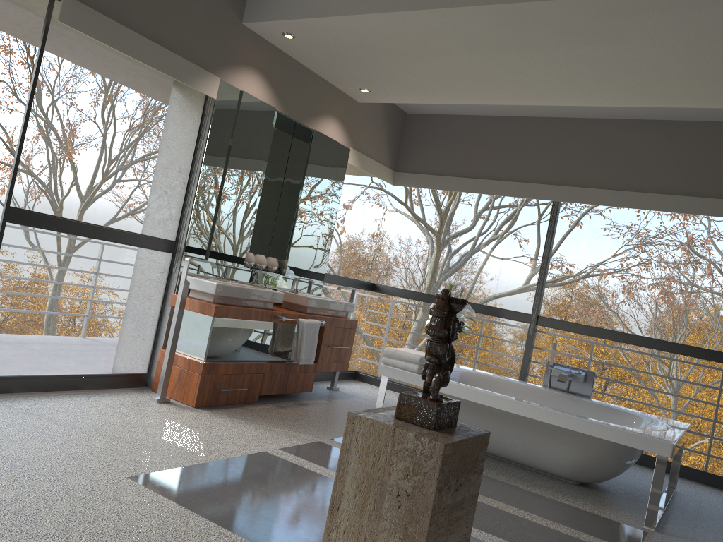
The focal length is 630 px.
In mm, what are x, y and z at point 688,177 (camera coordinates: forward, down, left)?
(5387, -751, -2816)

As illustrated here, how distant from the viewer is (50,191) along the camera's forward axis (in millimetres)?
22213

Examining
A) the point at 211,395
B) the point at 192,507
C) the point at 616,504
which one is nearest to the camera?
the point at 192,507

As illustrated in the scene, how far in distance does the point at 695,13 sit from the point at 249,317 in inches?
131

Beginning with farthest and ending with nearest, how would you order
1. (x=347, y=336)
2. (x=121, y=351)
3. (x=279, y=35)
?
(x=121, y=351), (x=347, y=336), (x=279, y=35)

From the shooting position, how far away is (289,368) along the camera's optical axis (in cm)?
505

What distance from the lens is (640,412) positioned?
4.75m

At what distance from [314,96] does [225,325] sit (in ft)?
7.50

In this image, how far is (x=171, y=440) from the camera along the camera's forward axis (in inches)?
135

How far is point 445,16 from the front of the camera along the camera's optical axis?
12.8 feet

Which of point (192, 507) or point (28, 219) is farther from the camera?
point (28, 219)

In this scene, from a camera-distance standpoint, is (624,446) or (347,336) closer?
(624,446)

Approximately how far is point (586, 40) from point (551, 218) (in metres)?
2.35

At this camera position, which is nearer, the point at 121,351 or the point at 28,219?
the point at 28,219

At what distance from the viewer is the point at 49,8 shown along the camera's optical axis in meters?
3.55

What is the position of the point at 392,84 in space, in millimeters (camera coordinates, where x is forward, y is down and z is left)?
(5395, -1555, -265)

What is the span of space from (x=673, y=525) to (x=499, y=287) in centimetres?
449

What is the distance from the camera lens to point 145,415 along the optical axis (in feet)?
12.5

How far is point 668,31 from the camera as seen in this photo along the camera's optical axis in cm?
354

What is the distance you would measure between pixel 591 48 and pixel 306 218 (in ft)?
9.05

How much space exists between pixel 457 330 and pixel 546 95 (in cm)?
372

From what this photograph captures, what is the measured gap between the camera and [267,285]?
499 cm

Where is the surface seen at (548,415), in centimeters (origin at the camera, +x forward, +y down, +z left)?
(391, 94, -117)
